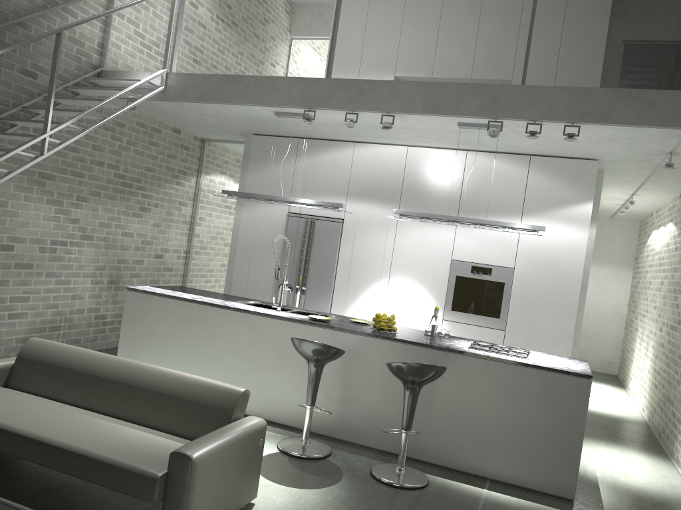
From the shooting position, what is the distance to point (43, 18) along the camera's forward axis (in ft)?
19.4

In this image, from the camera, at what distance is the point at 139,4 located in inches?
281

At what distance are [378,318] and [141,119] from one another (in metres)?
4.22

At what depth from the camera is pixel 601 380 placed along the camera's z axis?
1047 cm

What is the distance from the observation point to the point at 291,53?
10899 millimetres

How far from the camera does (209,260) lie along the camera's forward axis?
8.62 meters

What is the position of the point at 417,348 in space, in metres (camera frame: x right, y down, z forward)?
(0.64, 0.79, 4.94)

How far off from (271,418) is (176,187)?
4166 mm

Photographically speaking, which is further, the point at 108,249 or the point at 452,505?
the point at 108,249

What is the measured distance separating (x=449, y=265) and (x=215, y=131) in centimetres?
365

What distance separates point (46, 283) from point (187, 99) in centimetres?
252

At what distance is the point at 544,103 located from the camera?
505 centimetres

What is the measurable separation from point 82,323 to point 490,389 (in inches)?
190

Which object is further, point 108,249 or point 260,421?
point 108,249

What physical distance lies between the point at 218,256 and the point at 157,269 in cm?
88

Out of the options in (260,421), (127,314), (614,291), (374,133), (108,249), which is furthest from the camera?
(614,291)

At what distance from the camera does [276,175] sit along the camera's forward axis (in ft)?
24.9

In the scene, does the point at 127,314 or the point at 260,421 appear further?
the point at 127,314

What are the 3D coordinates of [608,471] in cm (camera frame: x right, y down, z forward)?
(245, 197, 538)

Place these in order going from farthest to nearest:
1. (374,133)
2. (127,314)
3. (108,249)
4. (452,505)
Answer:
(108,249), (374,133), (127,314), (452,505)

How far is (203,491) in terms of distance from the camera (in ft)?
10.1

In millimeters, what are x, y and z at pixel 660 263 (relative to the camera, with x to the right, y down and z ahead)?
(4566, 128, 8428)

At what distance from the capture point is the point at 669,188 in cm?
741
